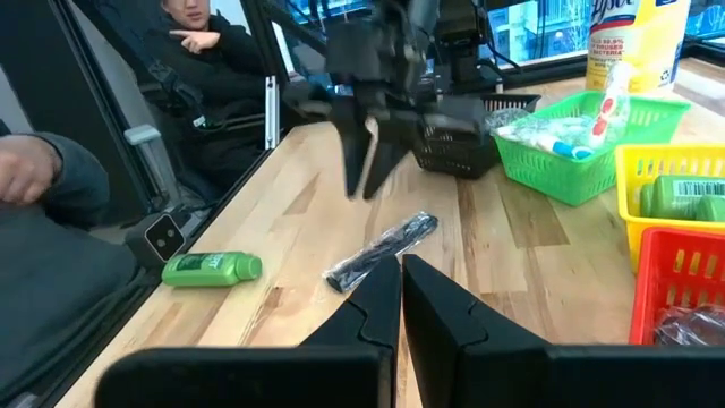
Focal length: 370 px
### If a curtain were drawn across the photo starting from the right edge, would the green basket near 572,180 be hidden before the centre is?
yes

### If a crop mistakenly cut the green mini bottle near 222,268 out of the photo, which half was kept, left or right?
right

